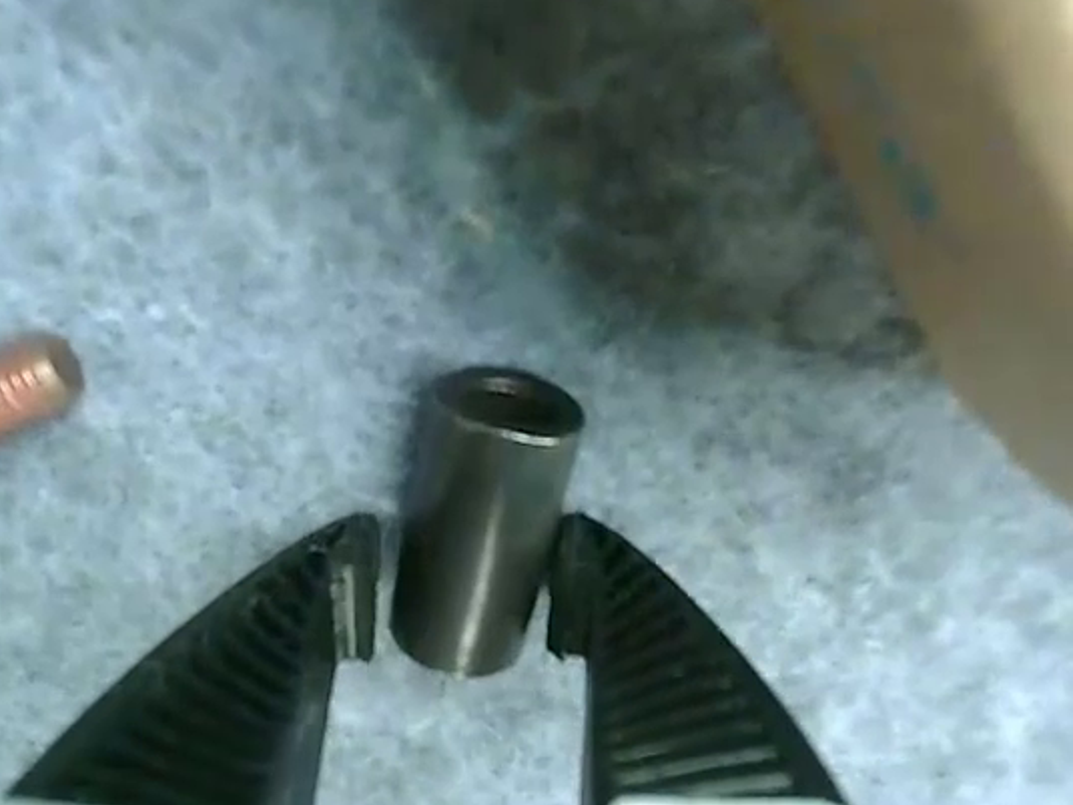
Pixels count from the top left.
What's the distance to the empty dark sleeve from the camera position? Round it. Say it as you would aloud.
four inches
